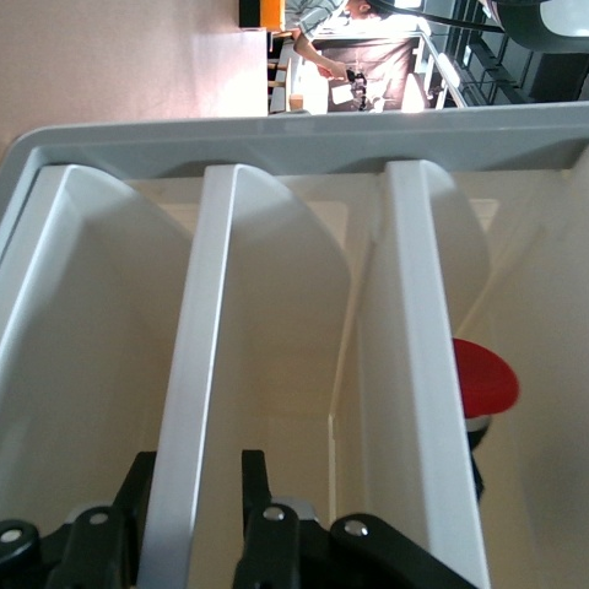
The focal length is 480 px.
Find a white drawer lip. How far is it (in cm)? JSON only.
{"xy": [192, 393], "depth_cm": 13.6}
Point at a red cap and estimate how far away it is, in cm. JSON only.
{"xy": [484, 381], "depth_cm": 15.2}
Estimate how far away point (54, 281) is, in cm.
17.9
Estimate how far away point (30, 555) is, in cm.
10.7
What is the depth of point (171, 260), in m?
0.224
